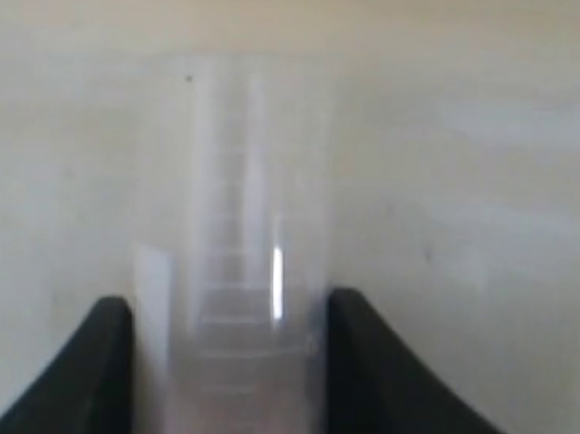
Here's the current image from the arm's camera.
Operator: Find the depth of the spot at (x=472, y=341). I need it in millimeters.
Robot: 127 mm.
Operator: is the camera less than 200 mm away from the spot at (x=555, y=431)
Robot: Yes.
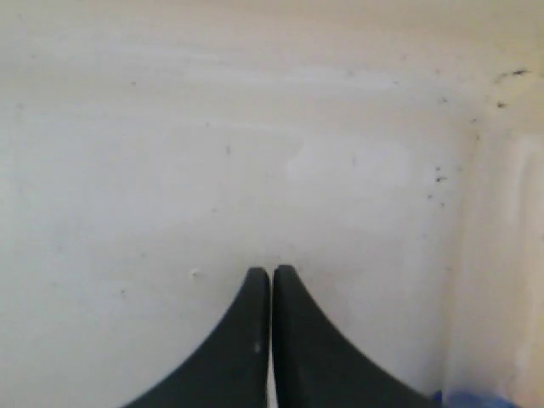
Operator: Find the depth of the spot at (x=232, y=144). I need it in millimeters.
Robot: 126 mm.
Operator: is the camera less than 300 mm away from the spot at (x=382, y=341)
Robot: Yes.
